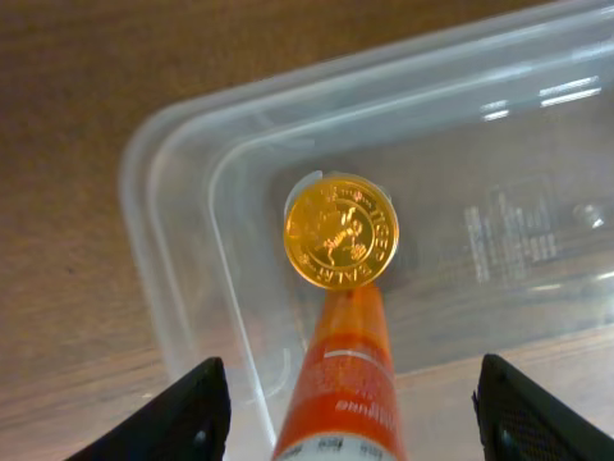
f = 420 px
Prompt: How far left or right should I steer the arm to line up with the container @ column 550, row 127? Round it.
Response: About 4 inches right, I think.

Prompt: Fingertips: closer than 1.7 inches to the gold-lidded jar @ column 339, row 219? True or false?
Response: false

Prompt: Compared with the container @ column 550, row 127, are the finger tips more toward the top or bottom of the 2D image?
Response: The finger tips are nearer the bottom of the 2D image than the container @ column 550, row 127.

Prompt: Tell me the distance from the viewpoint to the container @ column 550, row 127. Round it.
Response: 8 inches, roughly.

